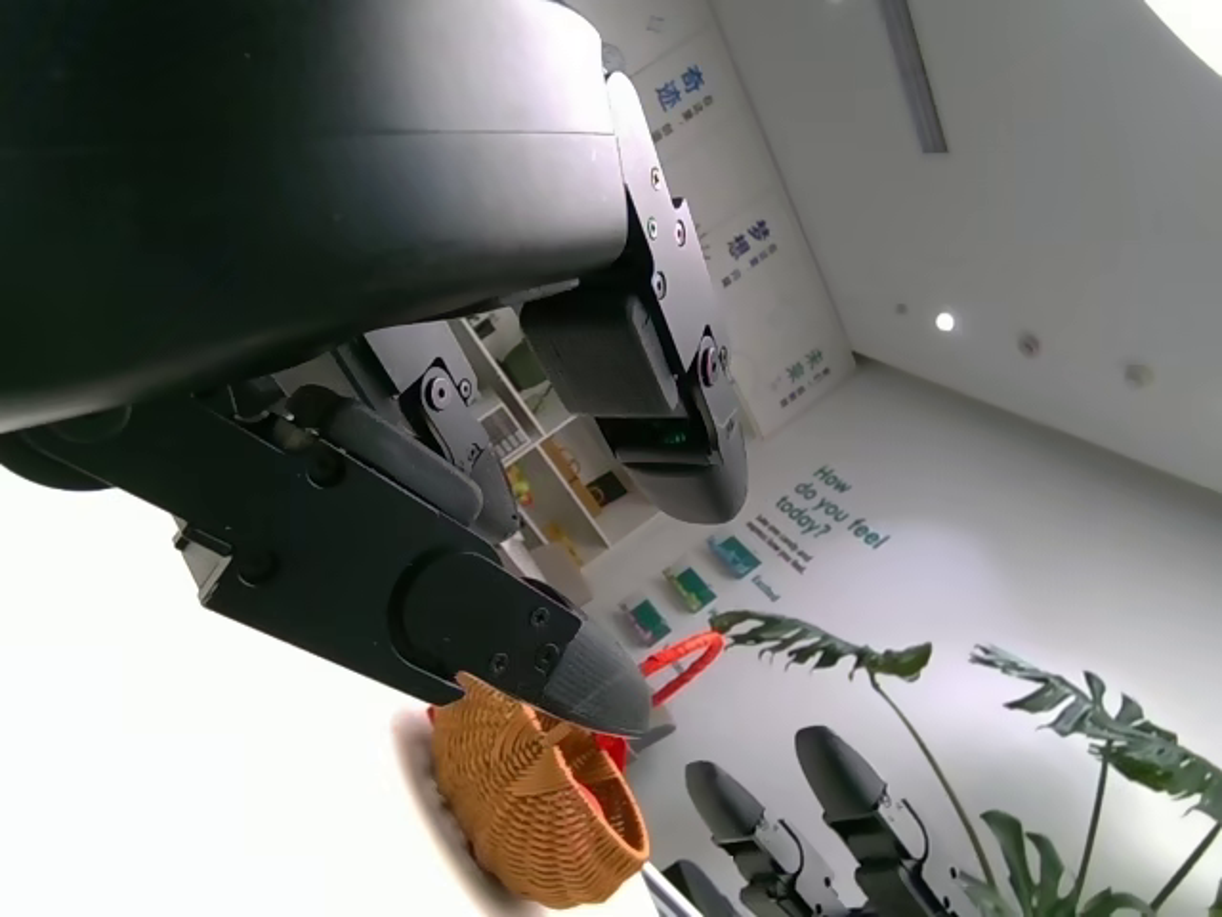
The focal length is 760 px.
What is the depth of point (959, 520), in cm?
326.1
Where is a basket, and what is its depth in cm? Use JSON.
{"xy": [537, 805], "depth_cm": 45.5}
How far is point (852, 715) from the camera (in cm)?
289.1
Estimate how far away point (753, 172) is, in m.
3.776
